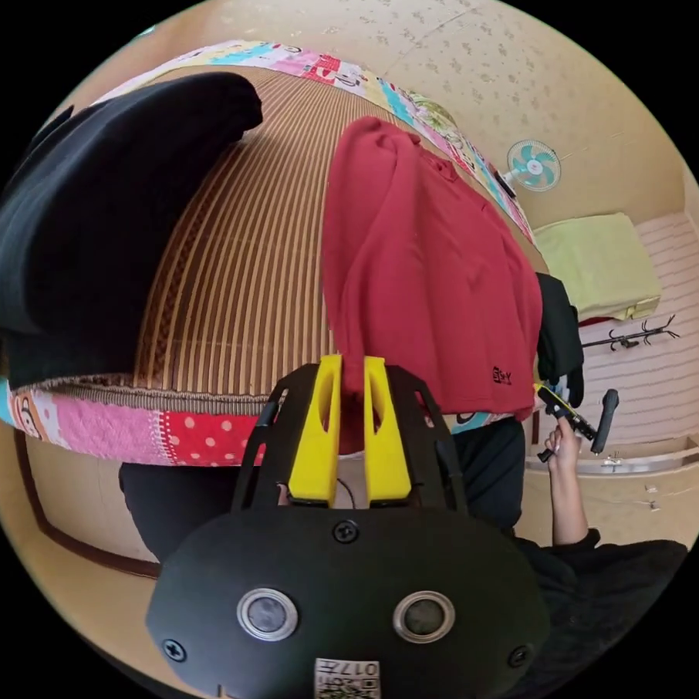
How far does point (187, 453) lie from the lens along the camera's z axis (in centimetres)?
13.1

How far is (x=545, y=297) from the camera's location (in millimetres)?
422

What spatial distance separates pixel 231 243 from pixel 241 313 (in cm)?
7.0

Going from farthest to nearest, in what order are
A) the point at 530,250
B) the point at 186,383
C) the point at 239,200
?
the point at 530,250
the point at 239,200
the point at 186,383

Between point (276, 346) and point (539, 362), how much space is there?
65.0cm

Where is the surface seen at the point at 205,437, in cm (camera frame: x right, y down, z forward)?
(-11.0, 6.5, 13.5)

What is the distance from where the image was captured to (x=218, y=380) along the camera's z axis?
14.3cm

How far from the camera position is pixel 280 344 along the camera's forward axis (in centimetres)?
17.1

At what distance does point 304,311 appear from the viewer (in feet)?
0.616

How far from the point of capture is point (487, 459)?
39.3 centimetres

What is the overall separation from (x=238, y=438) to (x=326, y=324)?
121 millimetres

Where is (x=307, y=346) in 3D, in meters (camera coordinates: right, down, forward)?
(-0.035, -0.003, 0.181)

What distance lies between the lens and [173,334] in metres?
0.133

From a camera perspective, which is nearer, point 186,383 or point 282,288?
point 186,383

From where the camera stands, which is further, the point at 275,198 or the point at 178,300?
the point at 275,198

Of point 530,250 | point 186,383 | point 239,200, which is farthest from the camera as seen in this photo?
point 530,250

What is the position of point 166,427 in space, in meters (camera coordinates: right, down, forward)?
(-0.136, 0.055, 0.120)

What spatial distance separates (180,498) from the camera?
132 mm

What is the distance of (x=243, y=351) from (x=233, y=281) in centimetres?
6.0

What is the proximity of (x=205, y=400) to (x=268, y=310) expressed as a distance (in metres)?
0.086

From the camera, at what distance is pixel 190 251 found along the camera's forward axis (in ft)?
0.486

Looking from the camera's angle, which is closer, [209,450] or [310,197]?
[209,450]

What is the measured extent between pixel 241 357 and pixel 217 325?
0.032 metres
